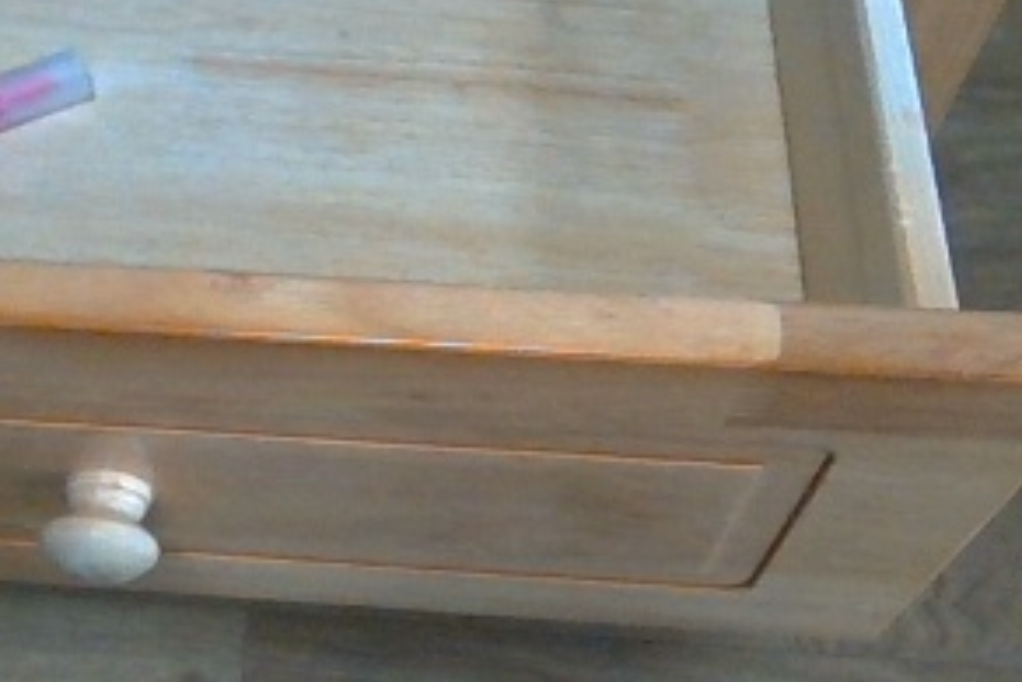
> For a 0.04 metres opening, is the round knob @ column 103, row 547 narrow enough?
yes
> Depth comparison between the drawer @ column 484, row 246 and the round knob @ column 103, row 547: which is farther? Reply in plain English.
The drawer is the more distant one.
